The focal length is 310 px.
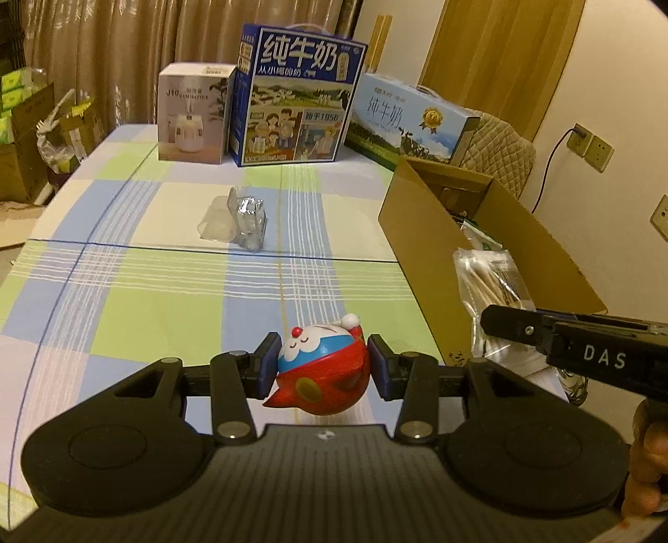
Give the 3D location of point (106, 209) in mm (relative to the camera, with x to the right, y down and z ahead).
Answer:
(-357, -91, 412)

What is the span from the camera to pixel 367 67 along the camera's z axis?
1.037 metres

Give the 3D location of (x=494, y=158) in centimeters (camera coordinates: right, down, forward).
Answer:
(52.6, -33.4, 83.6)

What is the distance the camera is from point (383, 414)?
29.1cm

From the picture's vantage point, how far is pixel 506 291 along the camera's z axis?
0.174 metres

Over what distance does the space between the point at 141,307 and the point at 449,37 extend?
0.892 m

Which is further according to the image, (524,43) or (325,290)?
(524,43)

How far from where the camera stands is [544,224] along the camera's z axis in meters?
0.855

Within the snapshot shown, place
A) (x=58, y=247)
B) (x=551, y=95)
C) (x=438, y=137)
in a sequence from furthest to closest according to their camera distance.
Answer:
(x=551, y=95), (x=438, y=137), (x=58, y=247)

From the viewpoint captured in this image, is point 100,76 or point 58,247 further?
point 100,76

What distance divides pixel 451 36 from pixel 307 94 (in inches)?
18.33

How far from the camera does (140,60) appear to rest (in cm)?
111.3

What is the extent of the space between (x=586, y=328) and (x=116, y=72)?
6.044 feet

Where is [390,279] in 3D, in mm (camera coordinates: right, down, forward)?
(94, 21, 449)

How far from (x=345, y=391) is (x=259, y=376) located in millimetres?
42

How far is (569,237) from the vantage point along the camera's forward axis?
75.8 cm

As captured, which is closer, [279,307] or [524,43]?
[279,307]

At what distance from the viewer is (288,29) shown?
42.1cm

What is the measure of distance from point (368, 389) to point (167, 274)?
278 mm

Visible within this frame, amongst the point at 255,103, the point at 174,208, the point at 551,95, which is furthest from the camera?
the point at 551,95

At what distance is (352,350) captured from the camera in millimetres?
133

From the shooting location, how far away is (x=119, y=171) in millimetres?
490
